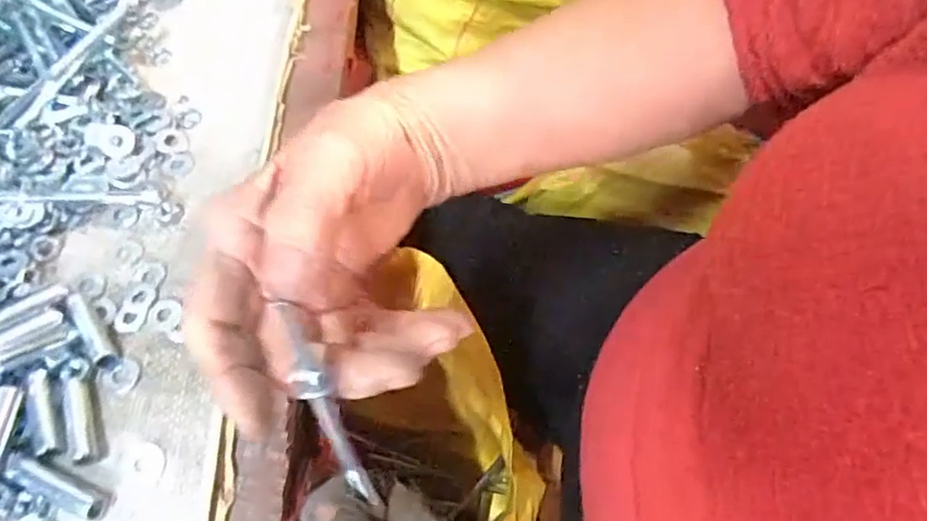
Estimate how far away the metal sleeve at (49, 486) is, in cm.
29.5
